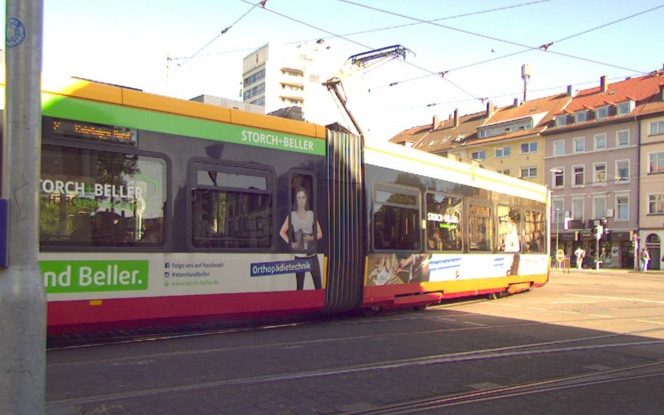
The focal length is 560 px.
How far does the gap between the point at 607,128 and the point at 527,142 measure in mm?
11530

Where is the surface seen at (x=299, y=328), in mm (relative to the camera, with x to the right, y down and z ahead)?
(-529, 1825, 8740)

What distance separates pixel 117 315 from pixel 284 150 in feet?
11.7

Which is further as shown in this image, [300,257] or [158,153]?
[300,257]

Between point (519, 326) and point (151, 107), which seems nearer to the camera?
point (151, 107)

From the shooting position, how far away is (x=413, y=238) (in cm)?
1329

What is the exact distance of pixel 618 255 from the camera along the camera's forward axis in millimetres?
60628

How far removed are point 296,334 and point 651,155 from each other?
59164 mm

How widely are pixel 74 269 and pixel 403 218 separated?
1146 centimetres

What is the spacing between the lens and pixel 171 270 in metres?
7.36

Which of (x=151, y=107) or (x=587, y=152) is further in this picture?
(x=587, y=152)

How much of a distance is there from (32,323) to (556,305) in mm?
11263

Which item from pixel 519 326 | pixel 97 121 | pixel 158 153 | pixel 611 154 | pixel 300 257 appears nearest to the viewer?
pixel 97 121

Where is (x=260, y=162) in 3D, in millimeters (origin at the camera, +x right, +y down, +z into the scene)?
(-1106, -649, 8505)

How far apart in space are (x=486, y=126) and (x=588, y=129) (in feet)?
43.1

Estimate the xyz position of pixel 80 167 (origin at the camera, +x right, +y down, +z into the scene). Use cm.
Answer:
(-415, -65, 889)

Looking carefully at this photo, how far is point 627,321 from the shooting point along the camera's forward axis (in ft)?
35.9

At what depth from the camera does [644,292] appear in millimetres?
17538

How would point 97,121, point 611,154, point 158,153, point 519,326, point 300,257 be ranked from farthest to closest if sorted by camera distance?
point 611,154
point 519,326
point 300,257
point 158,153
point 97,121

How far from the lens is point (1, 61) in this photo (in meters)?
1.50

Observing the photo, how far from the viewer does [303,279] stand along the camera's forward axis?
8983 millimetres

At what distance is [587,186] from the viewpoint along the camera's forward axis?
2481 inches

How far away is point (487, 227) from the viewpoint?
50.2 feet
